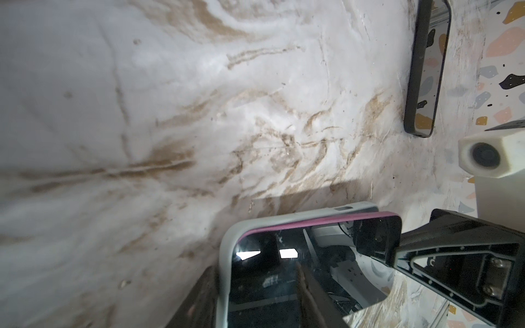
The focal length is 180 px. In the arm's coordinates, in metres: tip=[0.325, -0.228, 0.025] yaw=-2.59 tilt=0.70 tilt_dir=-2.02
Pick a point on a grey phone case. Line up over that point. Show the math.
Grey phone case: pixel (224, 255)
Where the gripper would land: (255, 277)
Gap right in the picture ≈ -0.015 m
Gap up in the picture ≈ 0.013 m
Picture right, in the arm's axes = (cos(yaw), sin(yaw)) = (cos(-2.59), sin(-2.59)) = (-0.852, -0.524)
Picture up, in the arm's axes = (-sin(yaw), cos(yaw)) = (0.524, -0.852)
Move = gap right × picture right + gap up × picture up = -0.015 × (-0.852, -0.524) + 0.013 × (0.524, -0.852) = (0.020, -0.003) m
Goal = tip + move = (0.325, -0.228) + (0.020, -0.003) = (0.345, -0.231) m
Length of the move = √(0.020² + (-0.003)²) = 0.02022 m
Lined up before moving (within 0.02 m)? 0.02022 ≥ 0.02, so no
